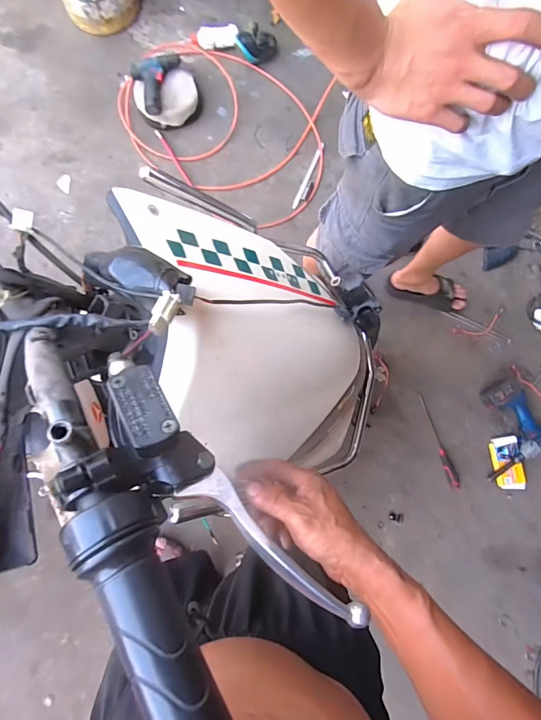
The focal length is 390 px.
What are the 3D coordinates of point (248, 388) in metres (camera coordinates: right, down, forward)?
(-0.025, 0.034, 0.462)

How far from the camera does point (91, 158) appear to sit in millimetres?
1418

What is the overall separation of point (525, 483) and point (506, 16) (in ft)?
4.085

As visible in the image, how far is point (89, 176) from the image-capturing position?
1.419 m

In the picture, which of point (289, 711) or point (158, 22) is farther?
point (158, 22)

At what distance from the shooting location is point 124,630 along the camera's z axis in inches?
7.37

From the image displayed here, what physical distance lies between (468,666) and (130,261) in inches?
16.47

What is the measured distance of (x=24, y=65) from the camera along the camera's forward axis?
1.477 meters

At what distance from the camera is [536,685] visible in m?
1.096

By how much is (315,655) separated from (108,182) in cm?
151.5

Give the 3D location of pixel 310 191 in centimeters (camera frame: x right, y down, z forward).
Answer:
(14.6, -60.8, 142.5)

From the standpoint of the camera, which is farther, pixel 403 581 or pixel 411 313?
pixel 411 313

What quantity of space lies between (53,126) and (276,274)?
1.352 meters

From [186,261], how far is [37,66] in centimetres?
164.6

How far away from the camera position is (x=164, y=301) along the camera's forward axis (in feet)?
1.093

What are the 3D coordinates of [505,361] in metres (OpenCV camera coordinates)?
(0.774, 0.005, 1.298)

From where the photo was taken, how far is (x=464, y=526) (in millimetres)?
1174

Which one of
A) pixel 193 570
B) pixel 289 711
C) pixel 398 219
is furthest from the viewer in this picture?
pixel 193 570

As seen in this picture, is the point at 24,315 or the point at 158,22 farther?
the point at 158,22

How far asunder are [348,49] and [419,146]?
7.30 inches

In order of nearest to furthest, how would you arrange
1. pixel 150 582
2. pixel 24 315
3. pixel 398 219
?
1. pixel 150 582
2. pixel 24 315
3. pixel 398 219

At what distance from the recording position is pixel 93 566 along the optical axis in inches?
7.52

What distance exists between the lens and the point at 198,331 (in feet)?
1.311
